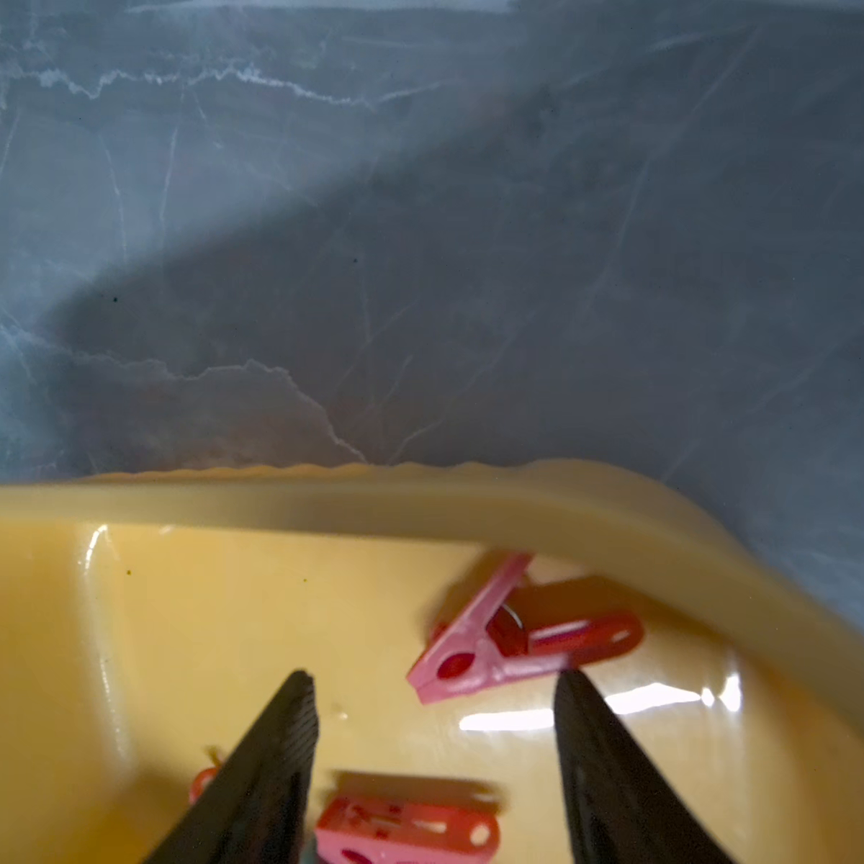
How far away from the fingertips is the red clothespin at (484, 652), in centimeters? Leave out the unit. 2.4
